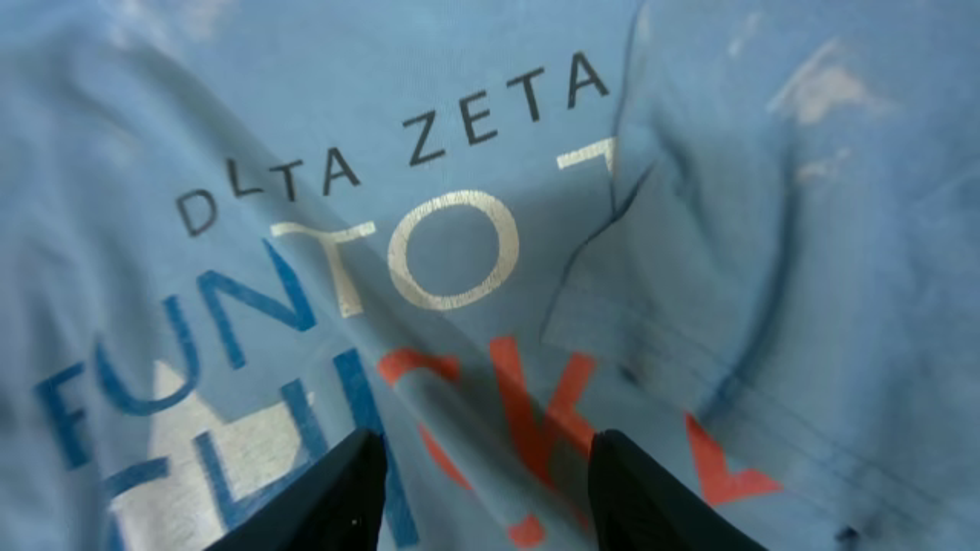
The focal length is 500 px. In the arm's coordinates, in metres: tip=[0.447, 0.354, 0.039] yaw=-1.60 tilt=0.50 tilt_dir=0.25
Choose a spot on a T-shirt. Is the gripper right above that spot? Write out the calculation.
T-shirt: pixel (322, 182)
Spot straight below the gripper: (509, 407)
Offset right in the picture ≈ -0.059 m
Offset up in the picture ≈ 0.065 m
Picture right, in the arm's axes = (cos(yaw), sin(yaw)) = (cos(-1.60), sin(-1.60)) = (-0.029, -1.000)
Picture up, in the arm's axes = (-sin(yaw), cos(yaw)) = (1.000, -0.029)
Move = offset right × picture right + offset up × picture up = -0.059 × (-0.029, -1.000) + 0.065 × (1.000, -0.029) = (0.067, 0.057) m
New position = tip + move = (0.447, 0.354) + (0.067, 0.057) = (0.514, 0.411) m
Length of the move = √(0.067² + 0.057²) = 0.088 m
Lined up (within 0.02 m)? 0.088 ≥ 0.02, so no
